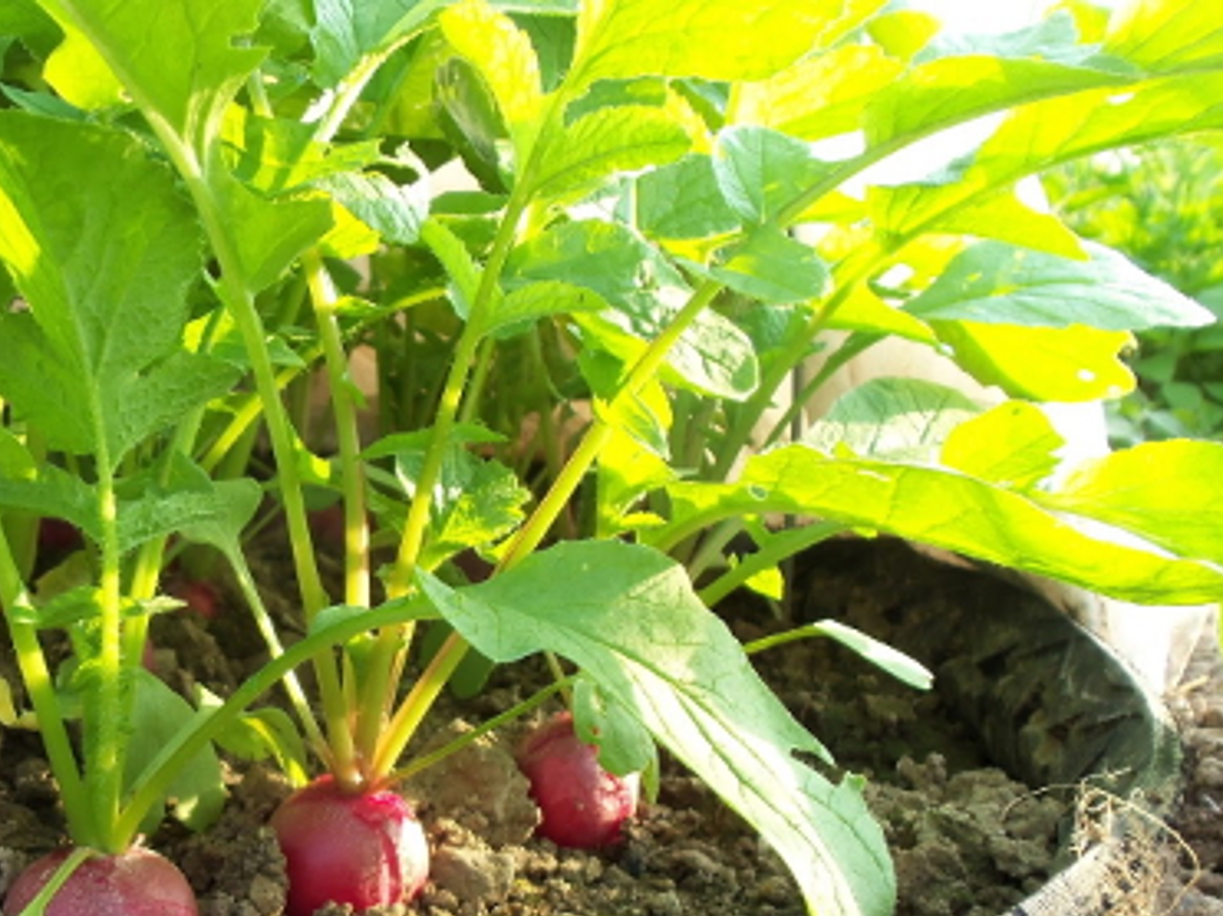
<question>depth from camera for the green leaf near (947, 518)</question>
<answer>41.5 centimeters.</answer>
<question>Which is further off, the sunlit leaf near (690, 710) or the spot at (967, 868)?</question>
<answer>I think the spot at (967, 868).</answer>
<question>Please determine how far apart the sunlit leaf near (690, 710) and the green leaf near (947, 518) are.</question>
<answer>Roughly 5.3 centimeters.</answer>
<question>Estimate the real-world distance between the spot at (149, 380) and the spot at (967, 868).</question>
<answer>Looks like 17.5 centimeters.</answer>
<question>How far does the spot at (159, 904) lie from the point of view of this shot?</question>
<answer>Estimated at 44.9 centimeters.</answer>
